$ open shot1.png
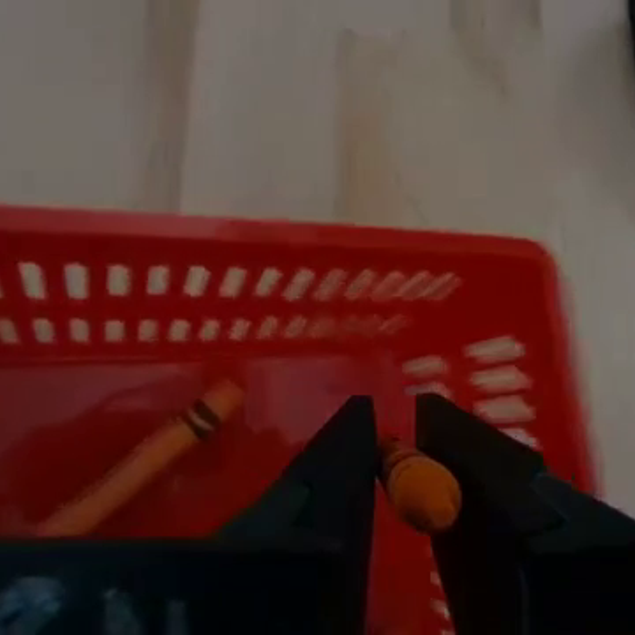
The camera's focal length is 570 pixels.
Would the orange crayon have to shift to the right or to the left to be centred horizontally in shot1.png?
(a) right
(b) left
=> b
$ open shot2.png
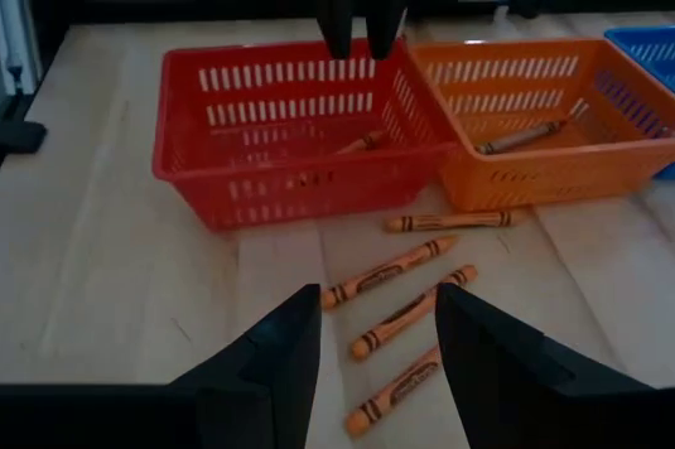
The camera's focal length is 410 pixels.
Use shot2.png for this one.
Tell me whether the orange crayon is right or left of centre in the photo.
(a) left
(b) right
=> b
